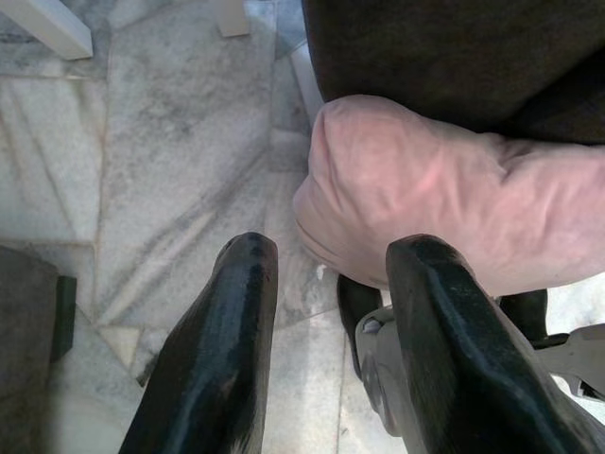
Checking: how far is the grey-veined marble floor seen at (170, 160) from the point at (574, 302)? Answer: distance from the grey-veined marble floor seen at (170, 160) to the point at (574, 302) is roughly 28.3 inches
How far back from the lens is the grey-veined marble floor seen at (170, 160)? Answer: The grey-veined marble floor seen at (170, 160) appears at a camera distance of 26.0 inches.
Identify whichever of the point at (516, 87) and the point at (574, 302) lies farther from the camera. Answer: Of the point at (516, 87) and the point at (574, 302), the one sitting further away is the point at (574, 302).
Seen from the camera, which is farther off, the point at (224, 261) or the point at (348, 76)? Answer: Of the pair the point at (224, 261) and the point at (348, 76), the one farther out is the point at (348, 76).
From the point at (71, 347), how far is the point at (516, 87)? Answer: As the crow flies, the point at (71, 347) to the point at (516, 87) is 28.7 inches.
